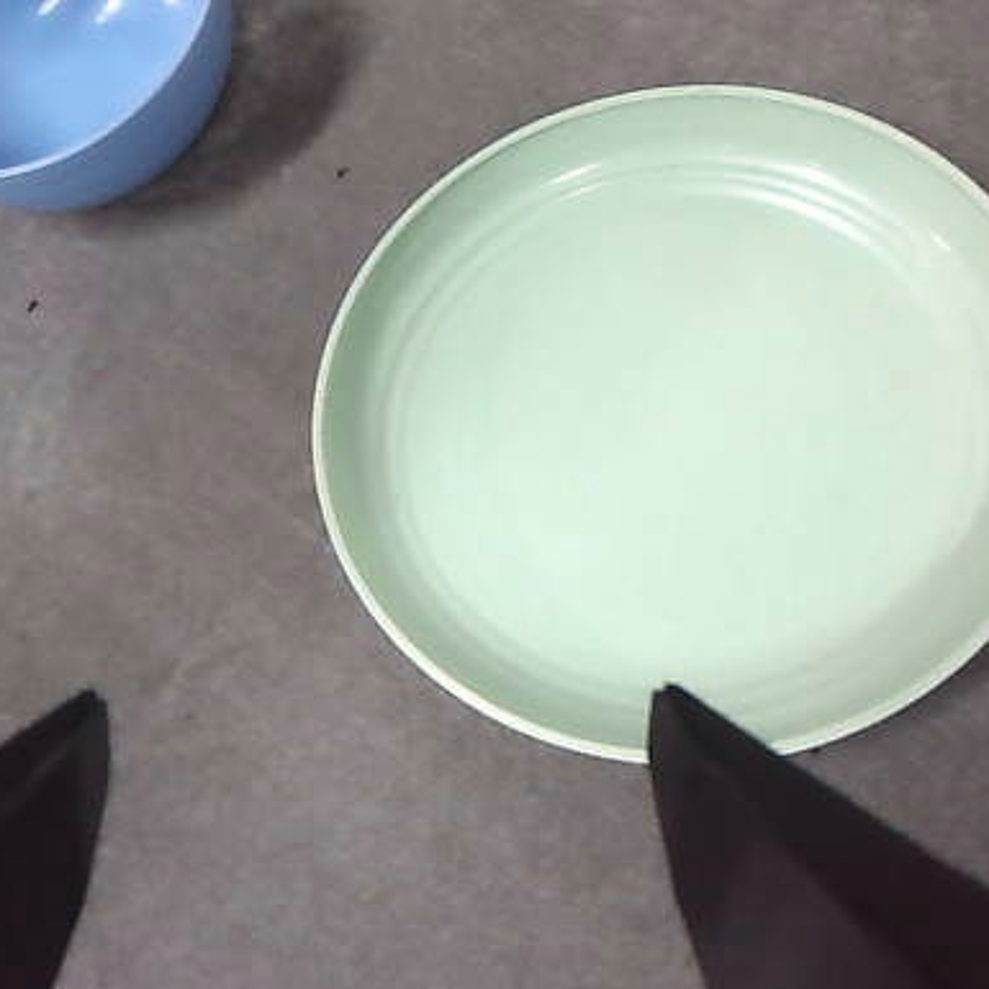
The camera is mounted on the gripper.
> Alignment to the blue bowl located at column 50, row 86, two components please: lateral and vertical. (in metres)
left: 0.124 meters and up: 0.041 meters
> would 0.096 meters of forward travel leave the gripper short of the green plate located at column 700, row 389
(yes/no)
yes
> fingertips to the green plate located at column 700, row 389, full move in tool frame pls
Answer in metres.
right: 0.093 meters, down: 0.033 meters and forward: 0.214 meters
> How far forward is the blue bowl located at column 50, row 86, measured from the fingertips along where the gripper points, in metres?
0.359 meters
